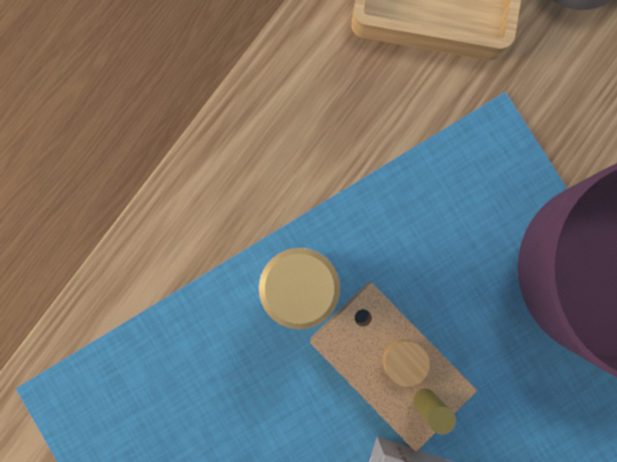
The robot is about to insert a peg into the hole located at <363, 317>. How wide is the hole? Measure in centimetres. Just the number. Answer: 1.5
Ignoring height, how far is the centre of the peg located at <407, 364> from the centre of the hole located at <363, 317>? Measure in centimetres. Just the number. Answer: 5.0
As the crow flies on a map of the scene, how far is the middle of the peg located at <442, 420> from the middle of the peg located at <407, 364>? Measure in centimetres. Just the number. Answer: 3.7
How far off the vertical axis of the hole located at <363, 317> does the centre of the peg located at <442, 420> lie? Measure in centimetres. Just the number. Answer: 8.6
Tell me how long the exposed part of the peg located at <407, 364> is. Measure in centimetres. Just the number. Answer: 1.4
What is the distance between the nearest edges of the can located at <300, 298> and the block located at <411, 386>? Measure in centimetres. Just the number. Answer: 1.5
